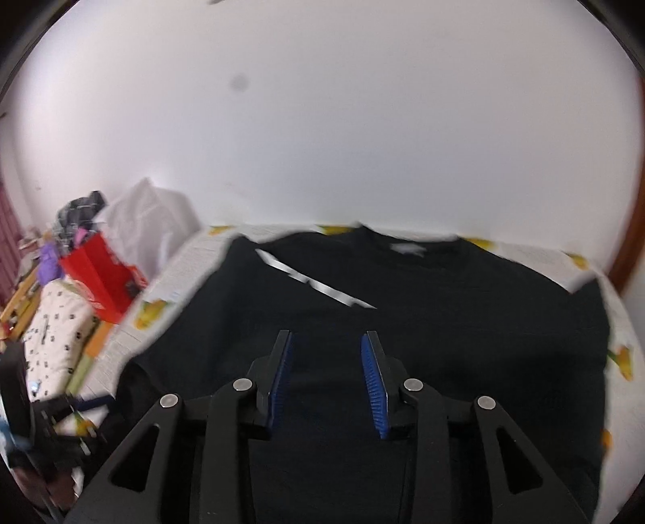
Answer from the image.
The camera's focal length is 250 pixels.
> Depth check: is the point at 230,375 in front of the point at 462,209 from the camera's point of view? Return a boolean.
true
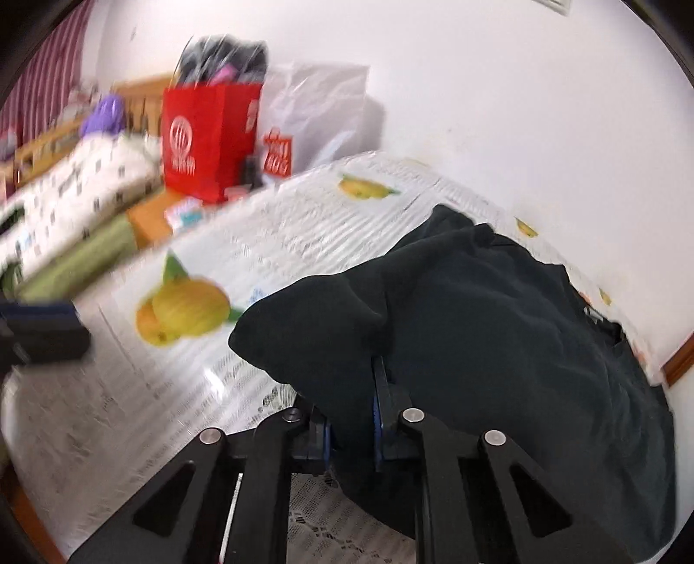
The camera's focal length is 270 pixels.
> Depth check: is the point at 308,93 in front of the point at 302,452 from the camera's point of view? Return a boolean.
false
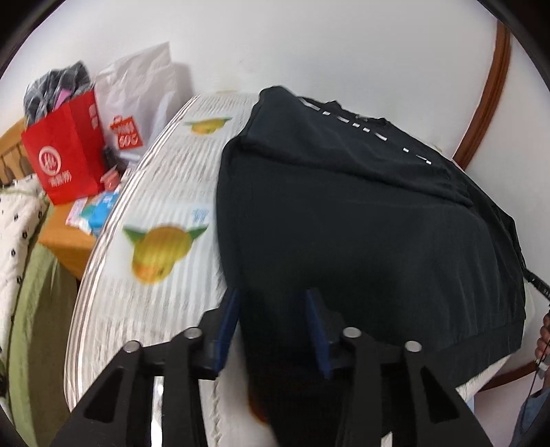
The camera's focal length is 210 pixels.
> Depth check: is the point at 153,208 in front of the point at 203,348 from the camera's point of view? Return a boolean.
false
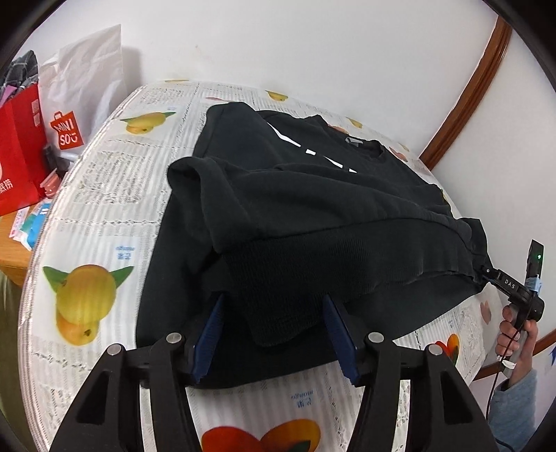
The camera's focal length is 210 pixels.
> Depth check: is the point at 164,296 in front of the point at 400,147 from the camera's point of view? Return a boolean.
true
